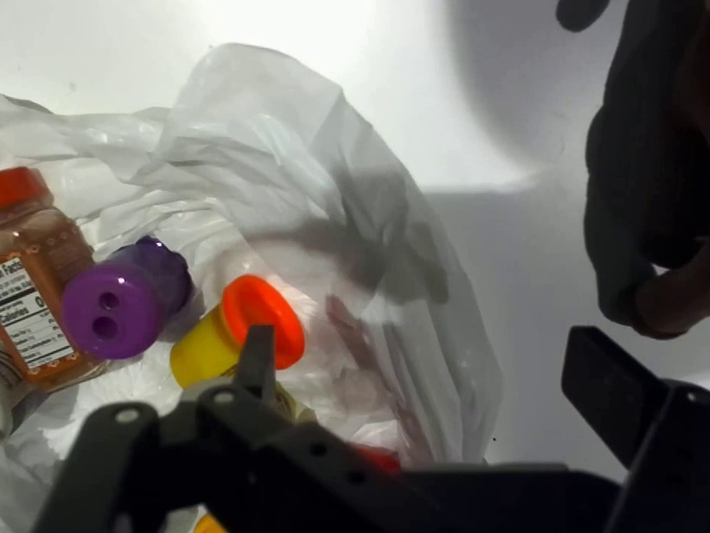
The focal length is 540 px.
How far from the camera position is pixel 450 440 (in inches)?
10.63

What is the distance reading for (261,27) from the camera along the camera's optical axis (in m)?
0.254

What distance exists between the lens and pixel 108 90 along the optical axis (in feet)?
0.864

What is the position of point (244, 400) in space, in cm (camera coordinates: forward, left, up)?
(11.2, 2.3, -2.8)

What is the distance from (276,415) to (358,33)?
0.203m

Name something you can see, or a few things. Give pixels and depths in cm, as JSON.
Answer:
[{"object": "orange lid", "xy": [279, 308], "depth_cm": 28.0}, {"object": "red-capped spice bottle", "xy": [29, 281], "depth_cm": 24.4}, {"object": "purple jar", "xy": [117, 311], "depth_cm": 23.4}]

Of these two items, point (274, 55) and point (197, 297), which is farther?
point (197, 297)

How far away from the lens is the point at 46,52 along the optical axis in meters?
0.258

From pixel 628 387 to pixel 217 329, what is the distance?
180 millimetres

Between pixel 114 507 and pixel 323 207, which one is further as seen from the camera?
pixel 323 207

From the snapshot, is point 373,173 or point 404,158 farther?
point 404,158

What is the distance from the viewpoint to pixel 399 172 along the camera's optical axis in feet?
0.718

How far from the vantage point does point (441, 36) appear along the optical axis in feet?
0.836

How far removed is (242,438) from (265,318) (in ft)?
0.562

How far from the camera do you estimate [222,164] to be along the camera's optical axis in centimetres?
23.1

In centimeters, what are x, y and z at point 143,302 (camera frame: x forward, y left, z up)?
(23.5, 9.4, -1.6)

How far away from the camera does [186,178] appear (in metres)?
0.241

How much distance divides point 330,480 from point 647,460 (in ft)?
0.170
